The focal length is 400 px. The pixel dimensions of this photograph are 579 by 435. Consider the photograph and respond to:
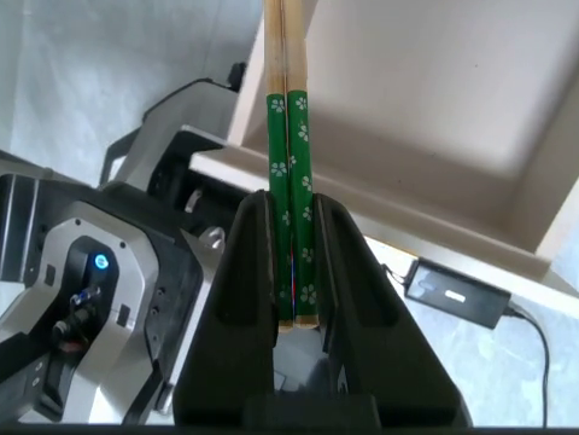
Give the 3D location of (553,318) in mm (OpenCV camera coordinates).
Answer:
(562, 216, 876)

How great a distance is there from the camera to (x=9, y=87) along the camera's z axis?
1.056 m

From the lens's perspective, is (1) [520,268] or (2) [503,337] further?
(2) [503,337]

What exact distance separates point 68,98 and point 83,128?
89mm

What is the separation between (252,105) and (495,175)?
0.319m

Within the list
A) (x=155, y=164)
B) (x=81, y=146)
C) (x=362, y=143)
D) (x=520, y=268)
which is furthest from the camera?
(x=81, y=146)

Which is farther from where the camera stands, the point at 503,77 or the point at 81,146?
the point at 81,146

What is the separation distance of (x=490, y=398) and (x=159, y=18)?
1.183 metres

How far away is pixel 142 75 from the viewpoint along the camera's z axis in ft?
3.123

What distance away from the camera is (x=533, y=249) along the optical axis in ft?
1.316

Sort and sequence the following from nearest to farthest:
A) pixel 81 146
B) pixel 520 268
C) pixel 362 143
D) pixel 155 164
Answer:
1. pixel 520 268
2. pixel 362 143
3. pixel 155 164
4. pixel 81 146

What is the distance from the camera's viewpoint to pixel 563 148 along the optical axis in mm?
426

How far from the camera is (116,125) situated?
1.029m

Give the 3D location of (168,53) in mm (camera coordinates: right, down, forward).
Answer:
(-290, -390, 915)

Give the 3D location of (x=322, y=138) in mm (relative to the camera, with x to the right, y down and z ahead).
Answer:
(44, -109, 547)

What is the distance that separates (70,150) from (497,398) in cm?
129.9

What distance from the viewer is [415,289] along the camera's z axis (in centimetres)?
88.5

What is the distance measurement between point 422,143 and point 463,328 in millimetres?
571

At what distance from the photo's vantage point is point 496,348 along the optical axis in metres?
0.913

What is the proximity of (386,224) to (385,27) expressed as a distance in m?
0.268

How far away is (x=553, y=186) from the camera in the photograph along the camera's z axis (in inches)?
16.45

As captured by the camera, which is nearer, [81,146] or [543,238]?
[543,238]

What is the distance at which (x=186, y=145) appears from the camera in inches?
29.80
